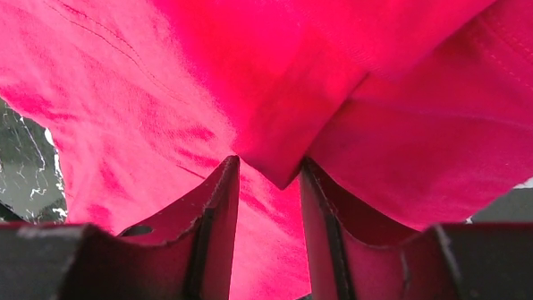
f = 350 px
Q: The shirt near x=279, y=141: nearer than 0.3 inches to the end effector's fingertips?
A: No.
